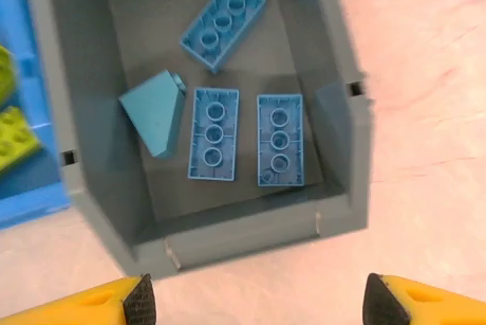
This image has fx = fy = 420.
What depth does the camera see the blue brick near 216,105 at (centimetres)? 29.4 centimetres
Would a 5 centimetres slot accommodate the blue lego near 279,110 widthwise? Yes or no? yes
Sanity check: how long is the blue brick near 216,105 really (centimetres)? 6.3 centimetres
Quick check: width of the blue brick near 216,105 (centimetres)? 3.1 centimetres
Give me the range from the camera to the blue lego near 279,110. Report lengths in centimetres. 29.0 centimetres
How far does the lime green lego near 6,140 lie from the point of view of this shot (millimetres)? 293 millimetres
